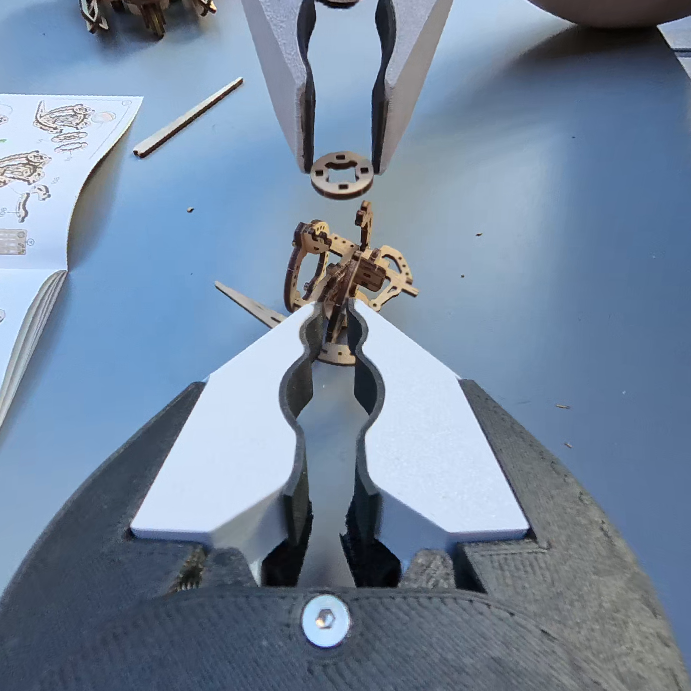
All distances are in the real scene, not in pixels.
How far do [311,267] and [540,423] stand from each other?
0.415ft

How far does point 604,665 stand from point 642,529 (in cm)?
13.1

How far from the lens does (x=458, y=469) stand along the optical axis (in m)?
0.074

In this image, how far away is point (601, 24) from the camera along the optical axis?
11.83 inches

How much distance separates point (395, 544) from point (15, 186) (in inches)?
10.21

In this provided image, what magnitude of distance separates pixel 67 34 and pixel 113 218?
213mm

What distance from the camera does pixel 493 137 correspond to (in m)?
0.255

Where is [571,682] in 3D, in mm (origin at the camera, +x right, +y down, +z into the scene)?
(25, 38, 46)

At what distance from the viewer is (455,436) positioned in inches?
3.19

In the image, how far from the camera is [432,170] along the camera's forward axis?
0.789 feet

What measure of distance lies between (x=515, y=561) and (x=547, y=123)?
287mm

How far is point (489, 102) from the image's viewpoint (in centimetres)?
27.2

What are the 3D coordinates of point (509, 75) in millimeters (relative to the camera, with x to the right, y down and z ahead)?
(117, -193, 288)

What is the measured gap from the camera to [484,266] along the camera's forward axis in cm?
20.8

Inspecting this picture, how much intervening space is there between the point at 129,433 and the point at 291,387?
104 millimetres

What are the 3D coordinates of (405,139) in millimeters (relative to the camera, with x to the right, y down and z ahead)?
(37, -130, 253)

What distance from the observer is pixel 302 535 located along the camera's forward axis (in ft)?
0.486

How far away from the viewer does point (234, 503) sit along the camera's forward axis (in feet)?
0.224
